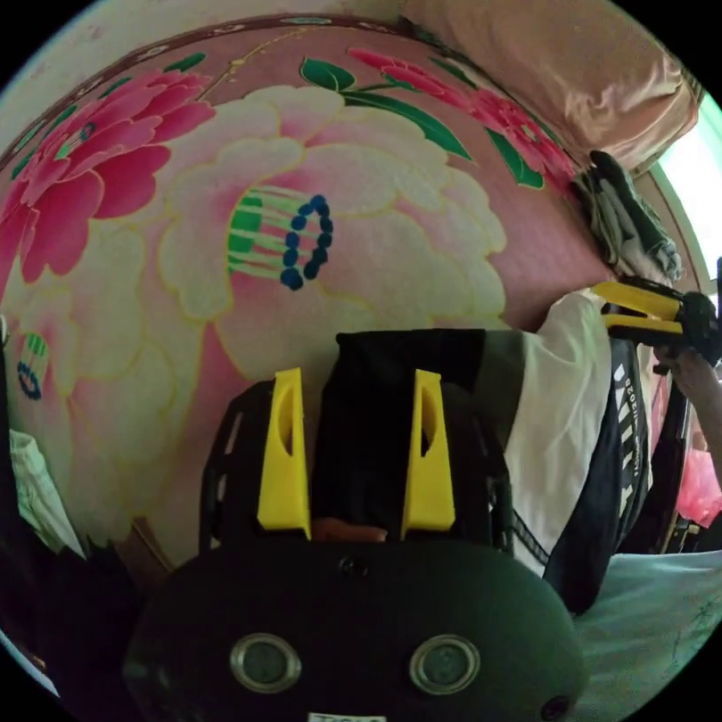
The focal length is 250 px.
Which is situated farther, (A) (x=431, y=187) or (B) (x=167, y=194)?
(A) (x=431, y=187)

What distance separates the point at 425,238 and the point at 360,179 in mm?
92

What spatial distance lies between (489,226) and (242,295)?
284 mm

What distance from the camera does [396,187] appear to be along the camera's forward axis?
23.3 centimetres

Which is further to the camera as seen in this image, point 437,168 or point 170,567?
point 437,168

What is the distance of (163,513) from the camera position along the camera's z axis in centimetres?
13.3

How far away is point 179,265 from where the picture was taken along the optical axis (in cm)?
16.7

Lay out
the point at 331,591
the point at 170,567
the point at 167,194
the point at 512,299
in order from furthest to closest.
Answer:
the point at 512,299
the point at 167,194
the point at 170,567
the point at 331,591

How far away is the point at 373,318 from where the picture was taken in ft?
0.66

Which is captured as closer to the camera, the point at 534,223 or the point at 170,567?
the point at 170,567

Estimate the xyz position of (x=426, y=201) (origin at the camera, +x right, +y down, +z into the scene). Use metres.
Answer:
(0.071, -0.174, 0.240)

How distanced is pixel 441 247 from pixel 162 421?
289 millimetres

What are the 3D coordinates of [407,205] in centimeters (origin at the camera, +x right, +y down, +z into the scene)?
(4.9, -16.2, 23.2)

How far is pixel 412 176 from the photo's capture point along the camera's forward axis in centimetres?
24.3

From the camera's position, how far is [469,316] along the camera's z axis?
22.6cm

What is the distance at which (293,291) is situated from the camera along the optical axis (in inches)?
7.43

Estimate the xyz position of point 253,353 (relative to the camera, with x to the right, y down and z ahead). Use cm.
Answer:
(-7.8, -0.6, 17.3)

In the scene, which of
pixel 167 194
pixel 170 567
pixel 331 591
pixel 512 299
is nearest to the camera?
pixel 331 591

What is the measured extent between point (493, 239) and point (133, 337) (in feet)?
1.23

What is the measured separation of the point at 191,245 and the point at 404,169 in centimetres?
23.9

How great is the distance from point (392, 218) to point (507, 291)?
0.15 m

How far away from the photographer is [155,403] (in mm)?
148

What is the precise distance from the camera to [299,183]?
0.676ft
